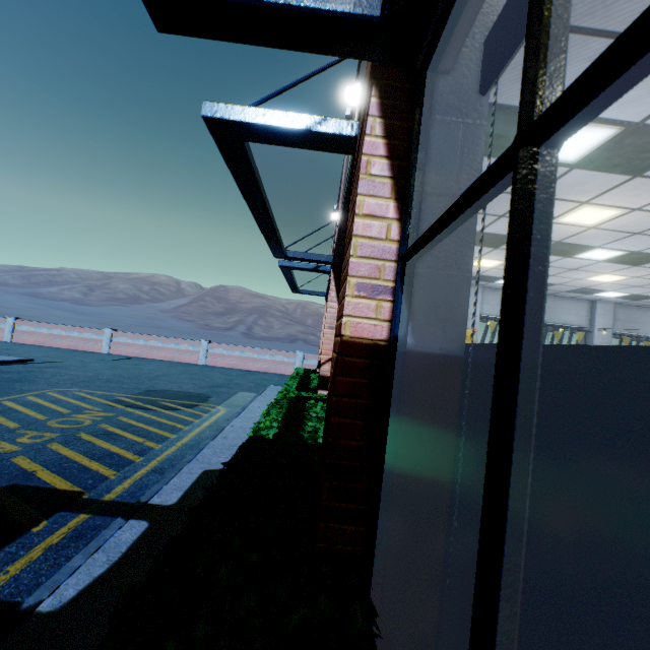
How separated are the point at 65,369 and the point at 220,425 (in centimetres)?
937

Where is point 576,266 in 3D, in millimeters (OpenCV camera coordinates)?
(6725, -1562, 8695)

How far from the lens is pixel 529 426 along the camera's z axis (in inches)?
27.1

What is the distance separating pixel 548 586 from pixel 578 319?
14.7 metres

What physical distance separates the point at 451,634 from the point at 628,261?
966cm

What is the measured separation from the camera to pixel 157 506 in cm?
393

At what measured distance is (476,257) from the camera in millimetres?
8938

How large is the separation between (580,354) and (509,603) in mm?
736

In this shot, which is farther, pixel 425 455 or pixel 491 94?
pixel 491 94

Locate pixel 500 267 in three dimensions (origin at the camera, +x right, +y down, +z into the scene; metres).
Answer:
(5.19, -1.70, 9.62)

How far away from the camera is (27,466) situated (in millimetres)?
4766

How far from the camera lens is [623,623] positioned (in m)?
0.80

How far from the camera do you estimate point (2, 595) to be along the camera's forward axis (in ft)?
8.58

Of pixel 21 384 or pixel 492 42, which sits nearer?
pixel 492 42

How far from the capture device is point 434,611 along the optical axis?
1754 millimetres

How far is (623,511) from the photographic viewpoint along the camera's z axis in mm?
834

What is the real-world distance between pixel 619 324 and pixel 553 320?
2594mm

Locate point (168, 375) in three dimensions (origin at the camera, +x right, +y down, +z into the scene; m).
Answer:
(-7.05, 2.26, 14.59)

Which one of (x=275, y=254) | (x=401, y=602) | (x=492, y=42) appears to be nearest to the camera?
(x=492, y=42)

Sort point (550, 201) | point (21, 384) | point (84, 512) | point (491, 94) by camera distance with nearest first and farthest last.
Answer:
point (550, 201) → point (491, 94) → point (84, 512) → point (21, 384)

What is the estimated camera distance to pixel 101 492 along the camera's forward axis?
14.2ft

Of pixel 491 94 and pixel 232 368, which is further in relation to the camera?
pixel 232 368

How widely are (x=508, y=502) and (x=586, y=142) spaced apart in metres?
5.05
